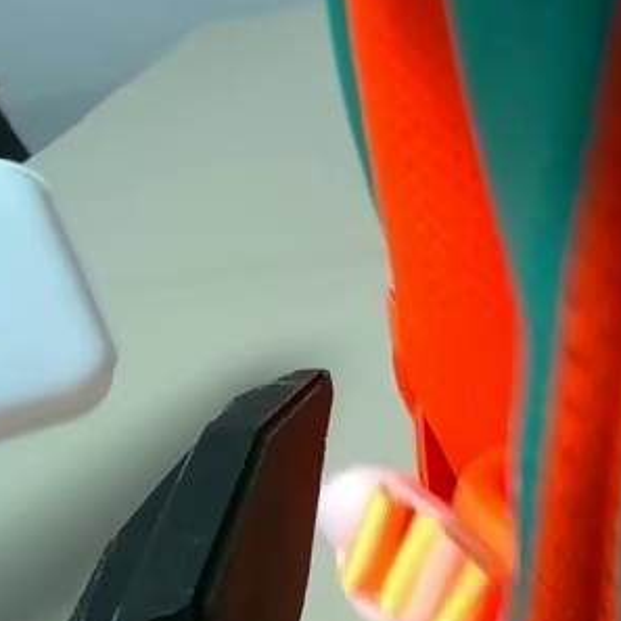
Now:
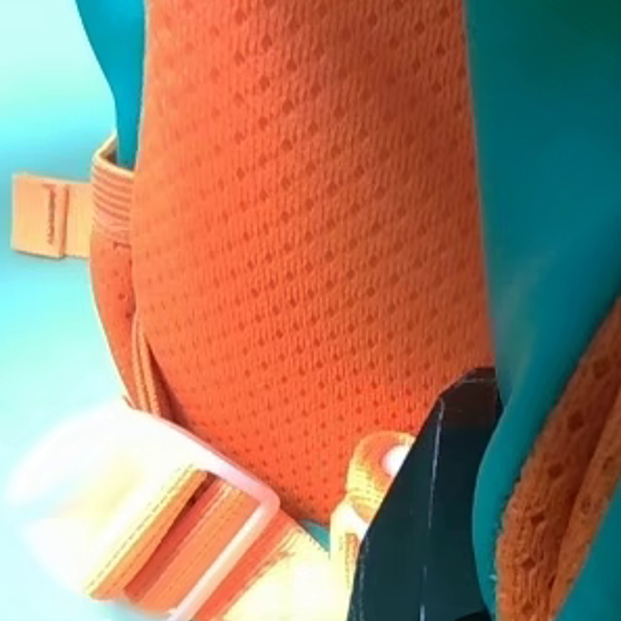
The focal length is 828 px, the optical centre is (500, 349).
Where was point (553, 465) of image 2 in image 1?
moved
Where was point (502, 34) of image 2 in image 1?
moved
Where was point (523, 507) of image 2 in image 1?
moved
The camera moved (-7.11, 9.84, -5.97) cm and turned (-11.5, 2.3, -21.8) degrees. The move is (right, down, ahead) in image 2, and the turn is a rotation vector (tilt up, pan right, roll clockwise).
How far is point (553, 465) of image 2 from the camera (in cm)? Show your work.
Match in image 1: it moved, so can't triangulate
Estimated depth ≈ 7.0 cm
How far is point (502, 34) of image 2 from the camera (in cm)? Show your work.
Match in image 1: it moved, so can't triangulate
Estimated depth ≈ 6.5 cm
